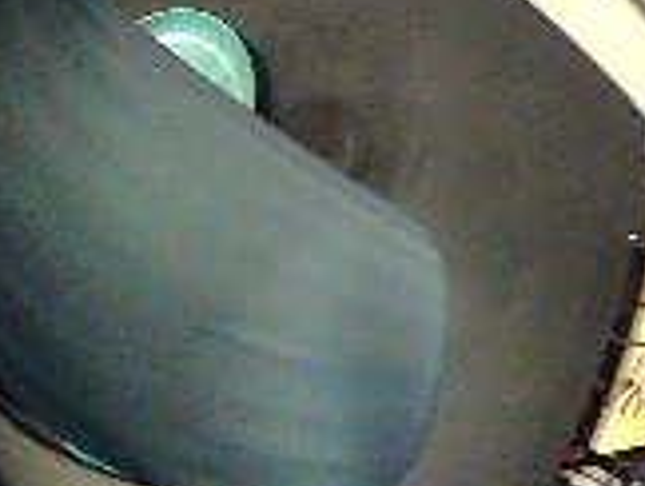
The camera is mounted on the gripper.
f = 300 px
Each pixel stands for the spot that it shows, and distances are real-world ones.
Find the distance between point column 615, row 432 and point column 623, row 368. I get 15.7 centimetres.
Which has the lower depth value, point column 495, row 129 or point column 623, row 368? Point column 495, row 129.
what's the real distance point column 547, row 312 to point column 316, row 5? Looks like 53.4 centimetres.
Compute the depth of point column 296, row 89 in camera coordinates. It's about 33.8 centimetres away.
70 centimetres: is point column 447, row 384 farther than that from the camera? nope
